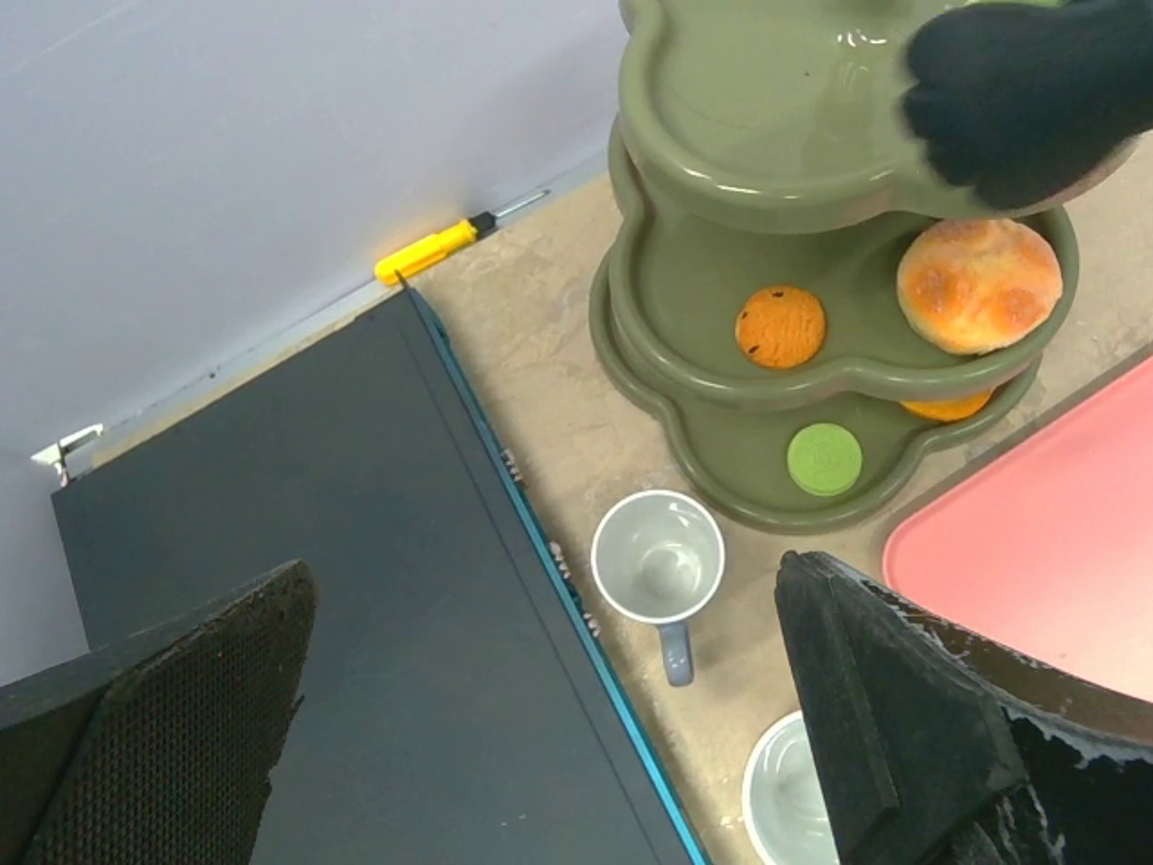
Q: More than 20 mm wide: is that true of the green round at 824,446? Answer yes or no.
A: Yes.
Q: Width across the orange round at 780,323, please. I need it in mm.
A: Best guess: 41 mm.
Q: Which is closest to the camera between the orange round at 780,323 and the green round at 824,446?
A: It looks like the orange round is nearer.
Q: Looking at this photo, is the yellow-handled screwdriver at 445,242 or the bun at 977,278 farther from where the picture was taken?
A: The yellow-handled screwdriver is the more distant one.
